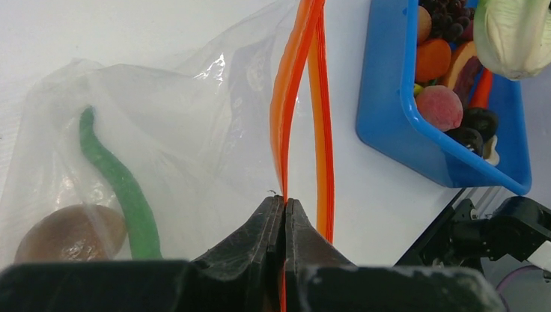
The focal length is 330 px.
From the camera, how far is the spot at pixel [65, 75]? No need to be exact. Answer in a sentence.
The spot at pixel [65, 75] is at a depth of 32 centimeters.

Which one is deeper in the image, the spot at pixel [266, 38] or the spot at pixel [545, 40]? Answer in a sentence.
Looking at the spot at pixel [545, 40] and the spot at pixel [266, 38], the one further back is the spot at pixel [266, 38].

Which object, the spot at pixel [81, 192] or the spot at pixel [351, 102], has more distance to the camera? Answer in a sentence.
From the camera's viewpoint, the farther of the spot at pixel [81, 192] and the spot at pixel [351, 102] is the spot at pixel [351, 102].

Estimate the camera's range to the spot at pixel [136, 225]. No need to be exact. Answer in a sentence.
Relative to the camera, the spot at pixel [136, 225] sits at a depth of 32 centimeters.

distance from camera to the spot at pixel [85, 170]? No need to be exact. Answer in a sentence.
Seen from the camera, the spot at pixel [85, 170] lies at a depth of 32 centimeters.

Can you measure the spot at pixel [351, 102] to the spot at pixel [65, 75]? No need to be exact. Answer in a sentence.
distance from the spot at pixel [351, 102] to the spot at pixel [65, 75] is roughly 38 centimeters

